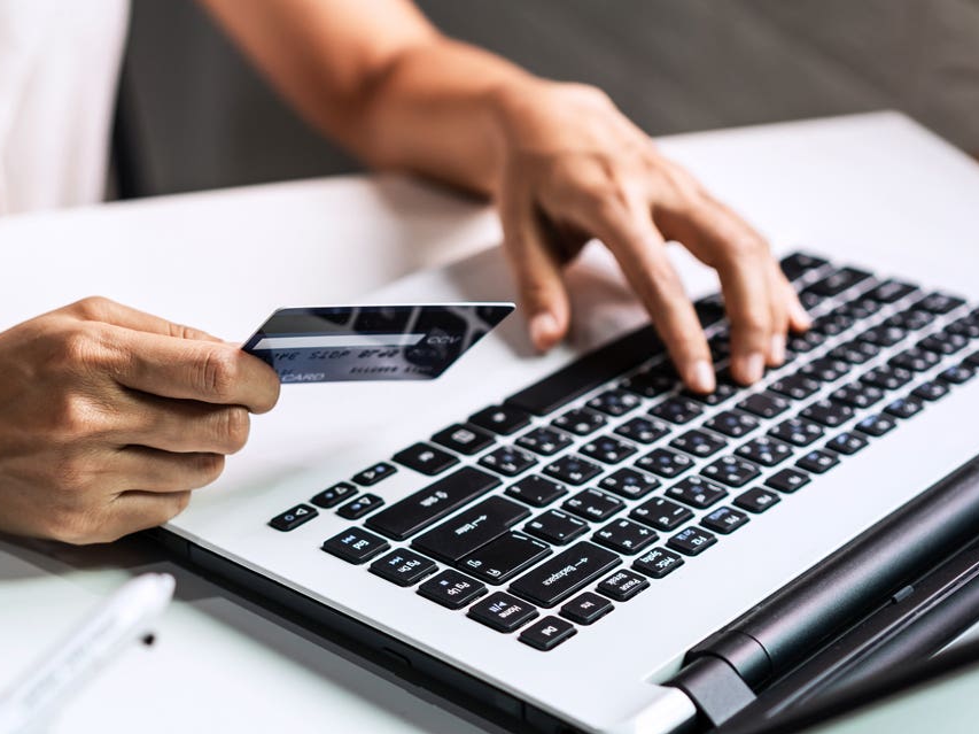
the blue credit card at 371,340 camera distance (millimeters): 613
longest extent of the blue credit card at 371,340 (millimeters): 79
